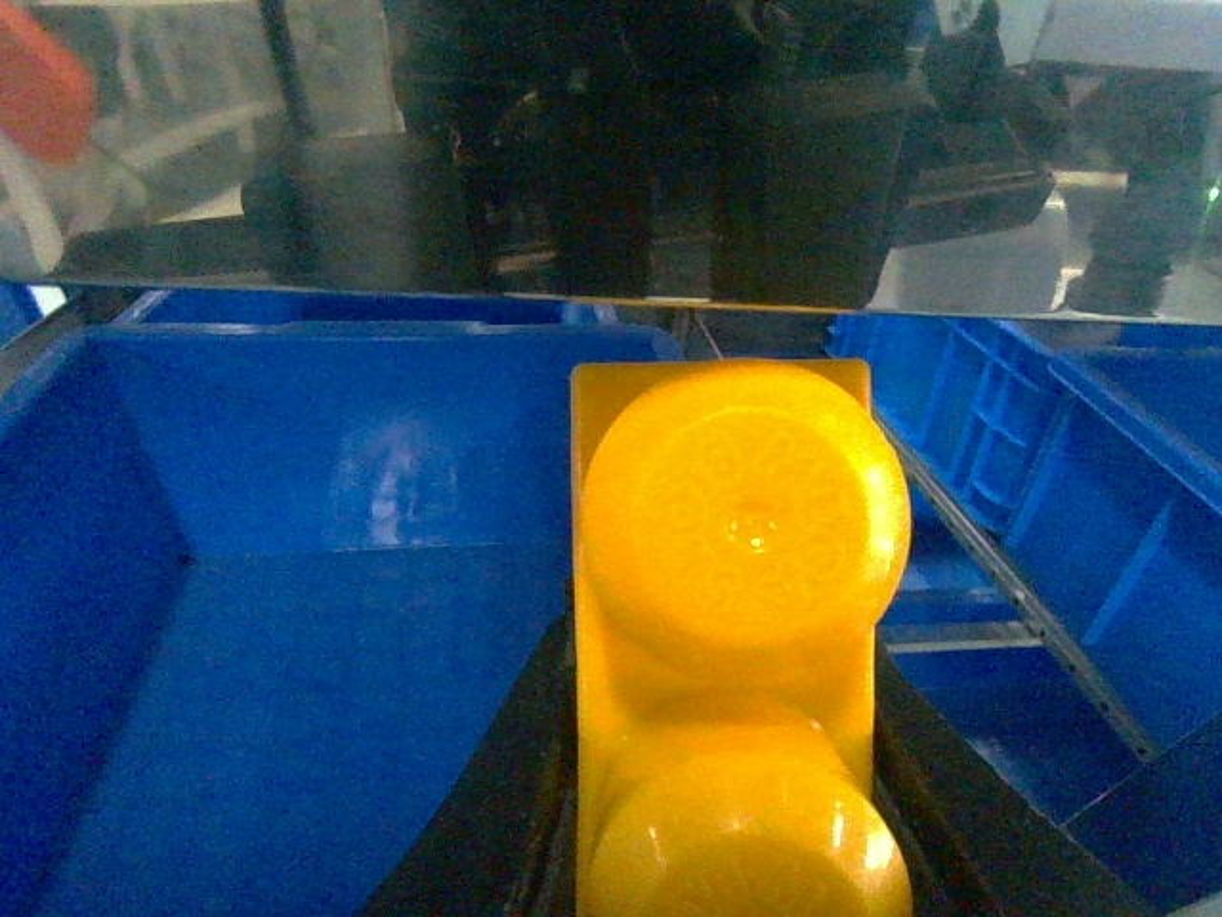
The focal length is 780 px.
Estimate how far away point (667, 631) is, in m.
0.066
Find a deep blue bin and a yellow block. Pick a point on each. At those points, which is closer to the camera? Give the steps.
Deep blue bin: pixel (289, 671), depth ≈ 46.9 cm
Yellow block: pixel (736, 631), depth ≈ 6.6 cm
Comparison: 6.6 < 46.9
Closer to the camera: yellow block
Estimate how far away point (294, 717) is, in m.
0.445
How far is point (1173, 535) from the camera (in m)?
0.451
